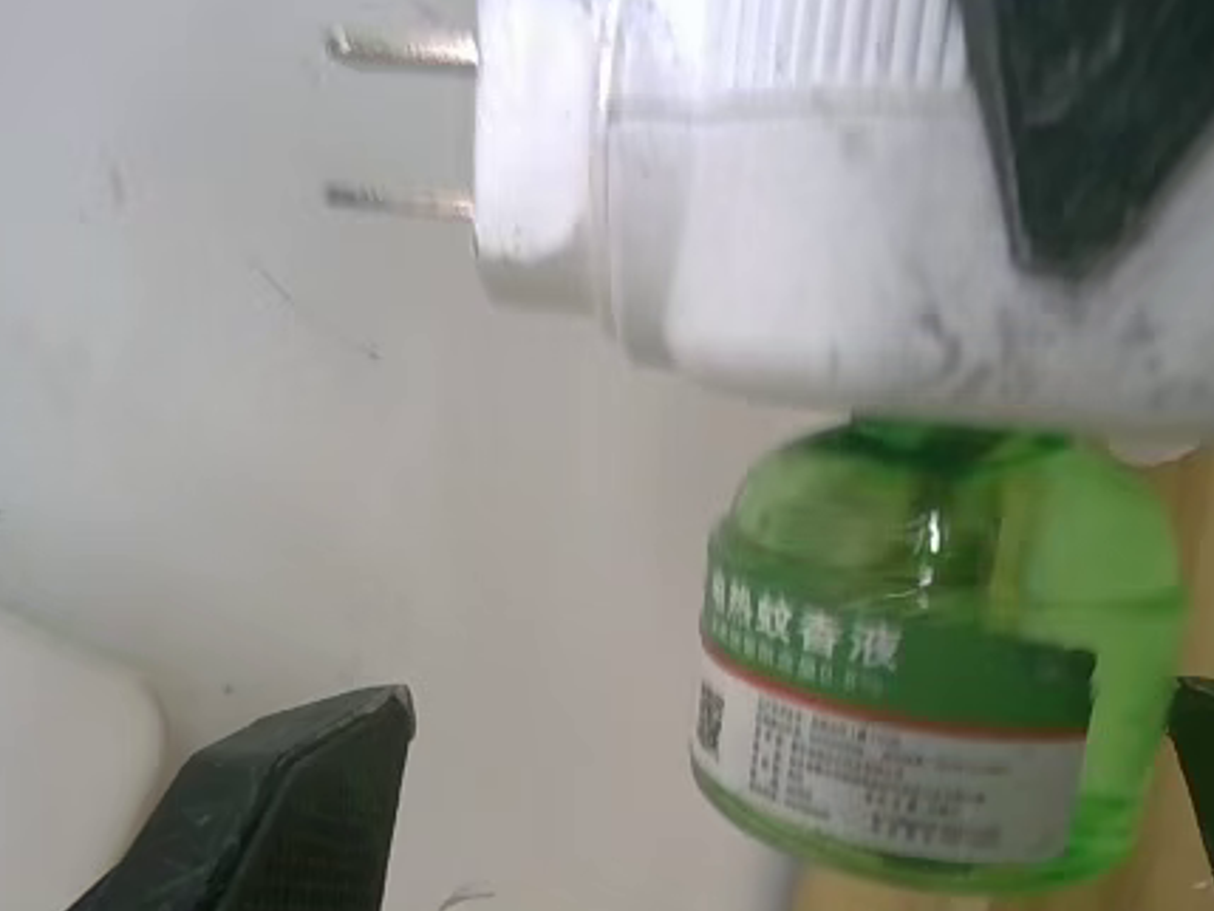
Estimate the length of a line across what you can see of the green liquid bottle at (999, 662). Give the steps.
True size ≈ 4.0 cm
Edge pixels: (701, 636), (1172, 678)
Apparent size = sqrt((1172 - 701)^2 + (678 - 636)^2) = 473 px
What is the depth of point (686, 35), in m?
0.07
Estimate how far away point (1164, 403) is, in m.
0.07
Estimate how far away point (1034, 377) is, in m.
0.06
